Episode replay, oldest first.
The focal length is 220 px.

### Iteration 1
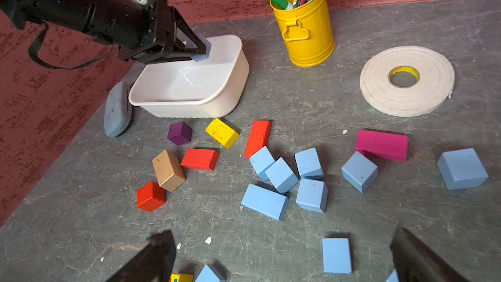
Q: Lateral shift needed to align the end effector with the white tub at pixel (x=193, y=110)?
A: Approximately 15.8 centimeters to the left.

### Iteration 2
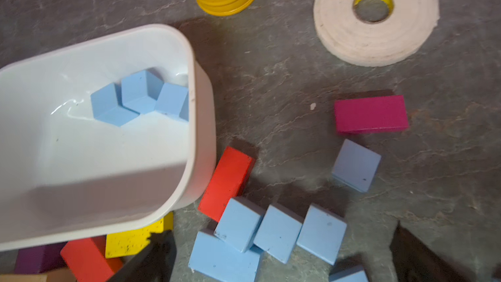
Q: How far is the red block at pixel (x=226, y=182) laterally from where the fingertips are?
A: Close to 5.1 centimeters to the left.
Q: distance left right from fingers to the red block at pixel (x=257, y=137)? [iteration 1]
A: 3.9 centimeters to the left to line up with the red block at pixel (x=257, y=137).
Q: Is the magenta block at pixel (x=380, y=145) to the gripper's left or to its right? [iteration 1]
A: Right.
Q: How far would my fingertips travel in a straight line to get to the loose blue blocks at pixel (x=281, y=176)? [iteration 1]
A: 19.7 centimeters, roughly.
